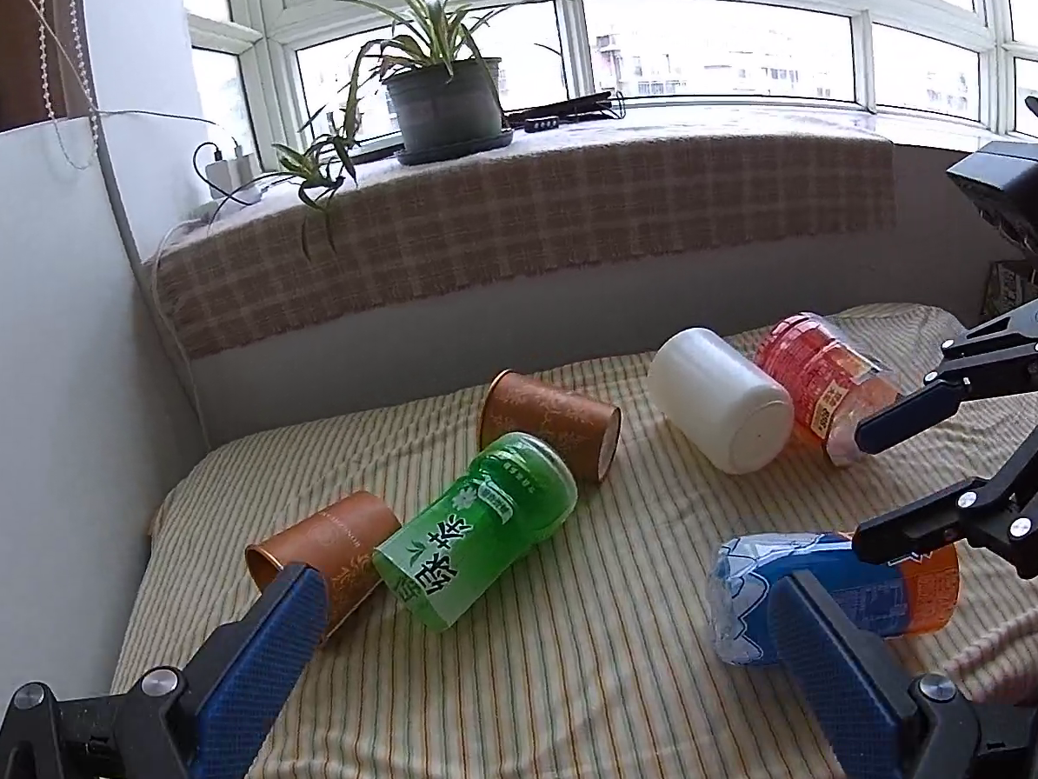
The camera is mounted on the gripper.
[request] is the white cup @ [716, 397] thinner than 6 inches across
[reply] yes
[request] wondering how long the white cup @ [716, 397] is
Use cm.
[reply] roughly 11.1 centimeters
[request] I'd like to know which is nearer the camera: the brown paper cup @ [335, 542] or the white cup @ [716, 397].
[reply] the brown paper cup
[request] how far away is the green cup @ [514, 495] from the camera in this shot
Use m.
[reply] roughly 0.292 meters
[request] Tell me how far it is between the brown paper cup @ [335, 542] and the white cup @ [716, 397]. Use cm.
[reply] roughly 24.6 centimeters
